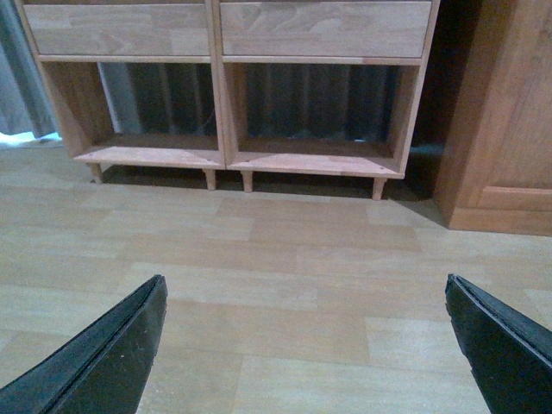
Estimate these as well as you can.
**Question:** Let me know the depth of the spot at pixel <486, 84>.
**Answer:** 85.1 cm

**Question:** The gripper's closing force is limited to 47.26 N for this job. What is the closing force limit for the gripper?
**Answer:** 47.26 N

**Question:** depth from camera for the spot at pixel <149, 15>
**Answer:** 96.0 cm

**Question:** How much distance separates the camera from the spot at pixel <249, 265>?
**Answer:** 89.5 cm

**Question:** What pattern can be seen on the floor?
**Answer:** Light wood-look planks

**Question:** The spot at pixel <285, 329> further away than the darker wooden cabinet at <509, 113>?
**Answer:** no

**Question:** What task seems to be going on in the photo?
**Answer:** No clear task; the gripper is open and empty

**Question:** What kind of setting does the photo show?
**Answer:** It shows the inside of a room with furniture standing on a pale floor.

